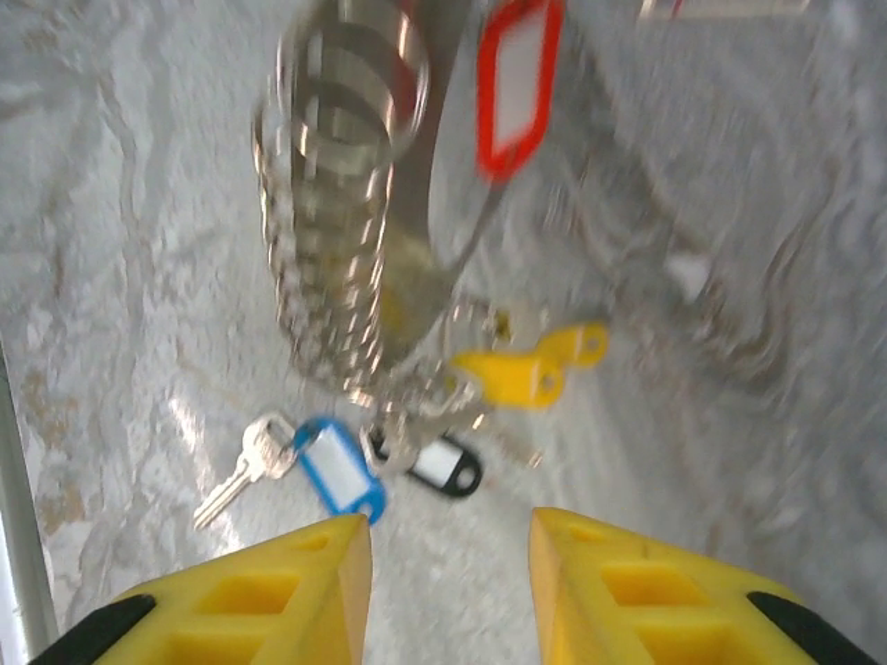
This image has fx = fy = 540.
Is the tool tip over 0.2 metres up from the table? no
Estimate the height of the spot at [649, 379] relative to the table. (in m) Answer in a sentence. It's 0.000 metres up.
